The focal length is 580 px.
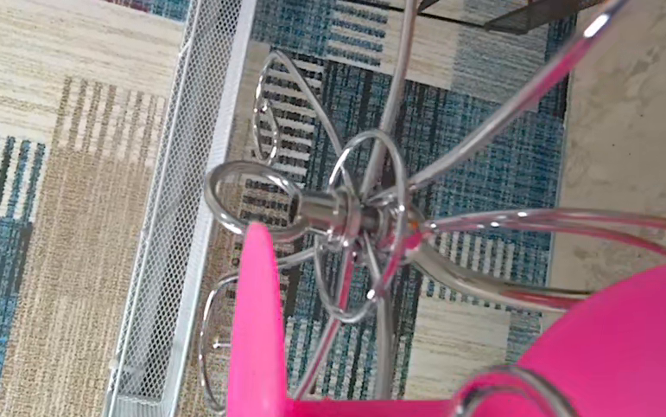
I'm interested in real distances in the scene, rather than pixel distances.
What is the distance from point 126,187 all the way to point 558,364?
490 mm

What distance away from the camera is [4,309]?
0.524m

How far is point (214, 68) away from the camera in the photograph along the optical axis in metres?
0.541

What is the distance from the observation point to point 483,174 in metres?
0.664

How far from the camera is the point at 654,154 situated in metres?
0.504

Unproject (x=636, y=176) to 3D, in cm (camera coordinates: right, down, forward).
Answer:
(25.1, -2.9, 51.8)

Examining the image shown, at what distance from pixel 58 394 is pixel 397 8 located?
1.629 feet

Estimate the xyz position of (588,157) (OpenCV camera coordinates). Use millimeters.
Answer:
(237, -48, 574)

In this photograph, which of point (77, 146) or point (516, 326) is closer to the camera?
point (77, 146)

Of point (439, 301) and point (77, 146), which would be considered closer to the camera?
point (77, 146)

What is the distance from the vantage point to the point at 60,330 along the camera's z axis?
0.540 meters

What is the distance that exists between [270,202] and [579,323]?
47.3 centimetres

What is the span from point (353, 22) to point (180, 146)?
0.226 metres

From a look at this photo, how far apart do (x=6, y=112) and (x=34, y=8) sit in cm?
9.7

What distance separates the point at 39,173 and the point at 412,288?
39.3 centimetres

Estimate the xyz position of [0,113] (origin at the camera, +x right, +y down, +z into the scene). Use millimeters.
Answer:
(-314, -84, 515)

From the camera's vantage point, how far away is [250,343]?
11.3 cm

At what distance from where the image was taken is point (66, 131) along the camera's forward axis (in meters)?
0.534

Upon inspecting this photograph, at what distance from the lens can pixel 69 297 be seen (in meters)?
0.542

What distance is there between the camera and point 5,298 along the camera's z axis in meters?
0.524
